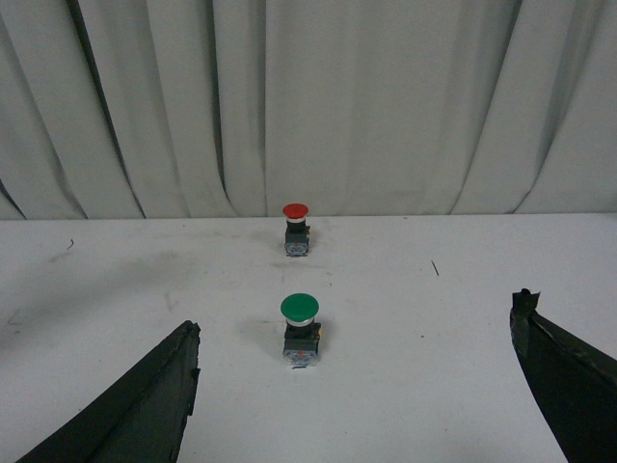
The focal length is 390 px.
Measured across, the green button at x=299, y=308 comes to 3.8 centimeters.
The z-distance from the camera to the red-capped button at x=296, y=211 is 56.4 centimeters.
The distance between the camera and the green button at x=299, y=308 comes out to 38.3 centimeters.
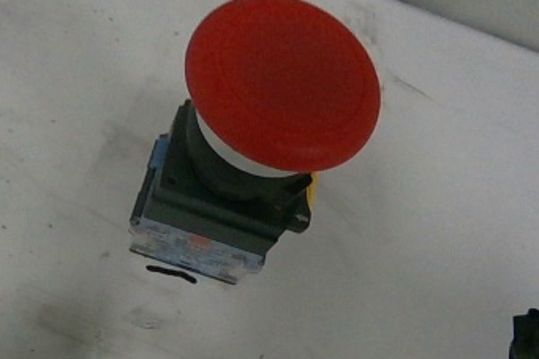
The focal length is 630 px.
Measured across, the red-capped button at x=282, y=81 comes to 3.7 centimeters.
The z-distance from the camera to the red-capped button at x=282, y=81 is 11.5 centimeters.
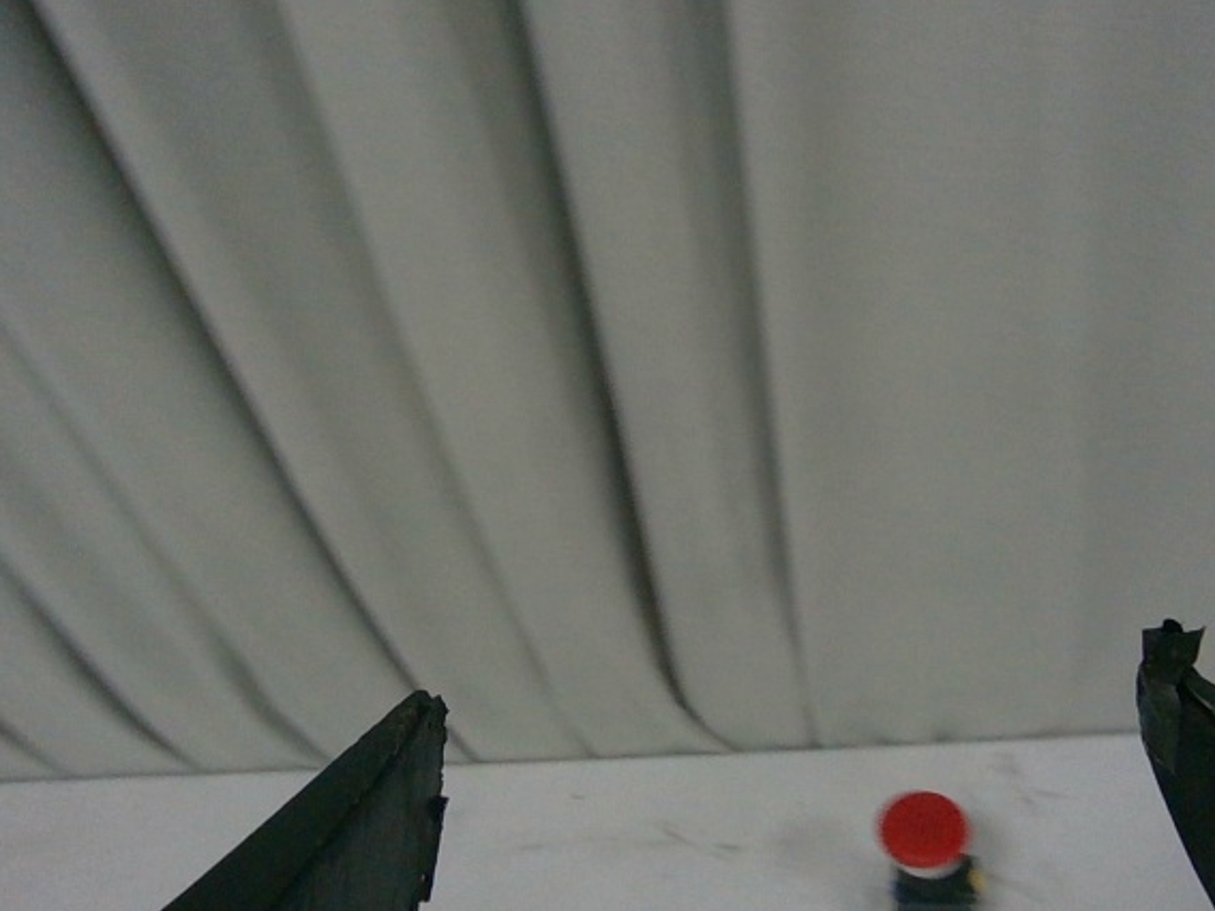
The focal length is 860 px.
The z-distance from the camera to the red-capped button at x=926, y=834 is 35.3 centimeters.
